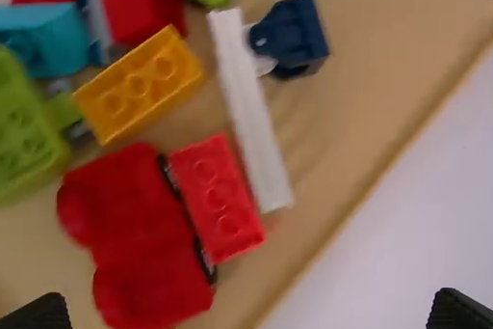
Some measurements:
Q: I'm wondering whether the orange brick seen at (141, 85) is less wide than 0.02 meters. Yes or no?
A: no
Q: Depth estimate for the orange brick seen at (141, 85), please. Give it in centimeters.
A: 19.4 centimeters
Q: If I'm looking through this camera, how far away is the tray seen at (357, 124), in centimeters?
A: 21.1 centimeters
